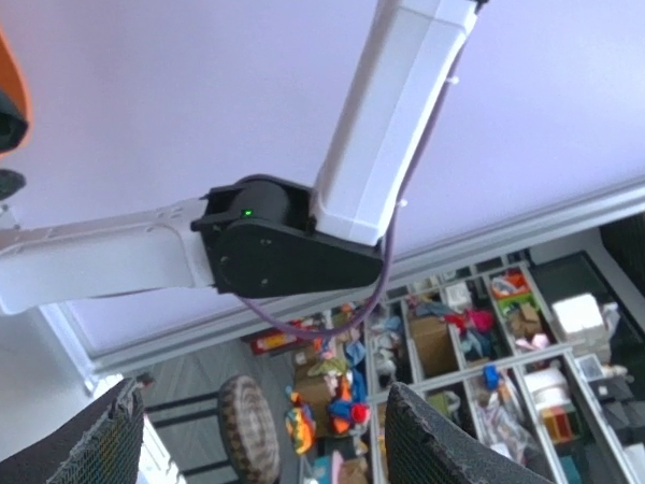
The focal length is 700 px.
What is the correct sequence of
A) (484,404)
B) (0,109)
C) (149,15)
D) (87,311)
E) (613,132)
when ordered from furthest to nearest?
(484,404)
(87,311)
(613,132)
(149,15)
(0,109)

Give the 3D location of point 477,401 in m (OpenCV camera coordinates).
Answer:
(1.117, 1.167, 5.094)

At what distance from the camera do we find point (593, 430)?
453.0 centimetres

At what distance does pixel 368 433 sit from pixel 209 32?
4.506 metres

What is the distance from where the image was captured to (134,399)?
0.131 m

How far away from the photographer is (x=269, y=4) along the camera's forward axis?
0.754m

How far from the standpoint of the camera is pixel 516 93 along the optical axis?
2.622 ft

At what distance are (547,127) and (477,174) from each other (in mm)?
90

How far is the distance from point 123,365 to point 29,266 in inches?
17.86

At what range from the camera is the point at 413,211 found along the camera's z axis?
857 mm

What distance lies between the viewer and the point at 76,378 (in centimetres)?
90.4

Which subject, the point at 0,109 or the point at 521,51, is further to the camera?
the point at 521,51

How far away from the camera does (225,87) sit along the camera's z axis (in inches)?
31.10

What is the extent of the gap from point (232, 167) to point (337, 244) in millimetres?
359

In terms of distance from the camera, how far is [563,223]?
85.3 centimetres

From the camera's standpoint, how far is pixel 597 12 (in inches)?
30.11

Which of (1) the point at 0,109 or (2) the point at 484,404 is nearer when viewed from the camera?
(1) the point at 0,109

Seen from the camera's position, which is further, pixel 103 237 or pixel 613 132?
pixel 613 132

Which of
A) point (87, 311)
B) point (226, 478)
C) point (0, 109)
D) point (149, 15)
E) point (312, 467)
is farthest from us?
point (312, 467)

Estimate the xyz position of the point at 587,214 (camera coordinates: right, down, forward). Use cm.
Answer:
(30.8, -3.0, 84.7)

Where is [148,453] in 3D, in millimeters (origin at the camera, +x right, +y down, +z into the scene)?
(-264, 320, 1019)

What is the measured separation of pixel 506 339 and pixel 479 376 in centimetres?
39.8

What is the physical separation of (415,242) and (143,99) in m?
0.365
